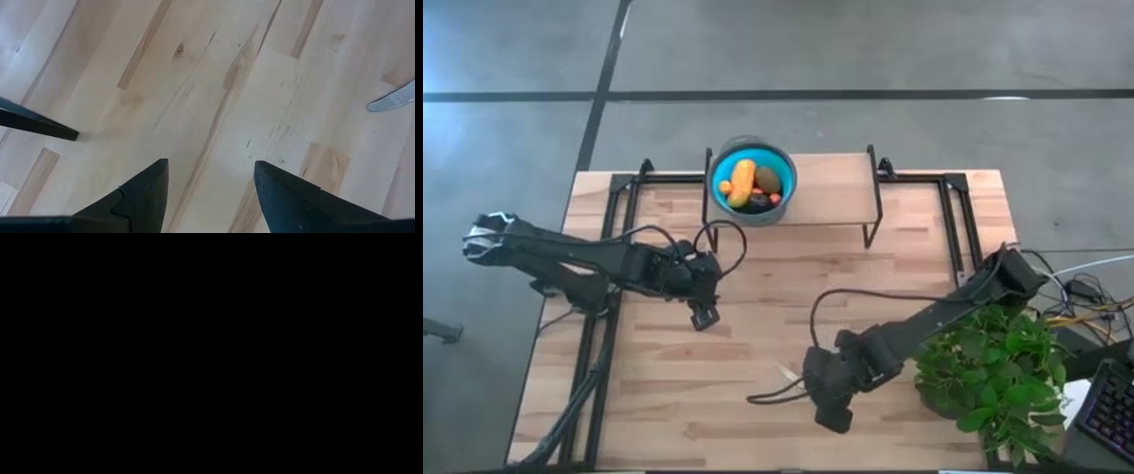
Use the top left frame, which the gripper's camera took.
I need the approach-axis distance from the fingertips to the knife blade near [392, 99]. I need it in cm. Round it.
14 centimeters.

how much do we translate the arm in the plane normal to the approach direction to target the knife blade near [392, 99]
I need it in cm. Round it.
Right by 20 centimeters, then up by 0 centimeters.

